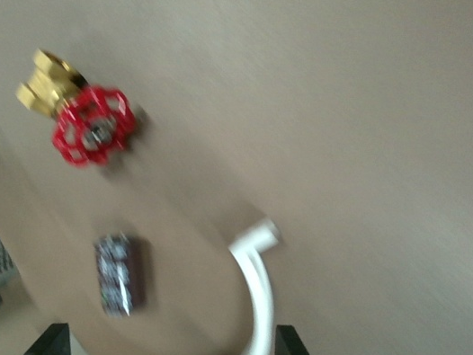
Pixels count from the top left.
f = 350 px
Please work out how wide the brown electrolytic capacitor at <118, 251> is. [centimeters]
3.1 cm.
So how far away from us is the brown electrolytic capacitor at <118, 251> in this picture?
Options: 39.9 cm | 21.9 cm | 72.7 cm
21.9 cm
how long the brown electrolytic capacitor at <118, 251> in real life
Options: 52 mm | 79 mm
52 mm
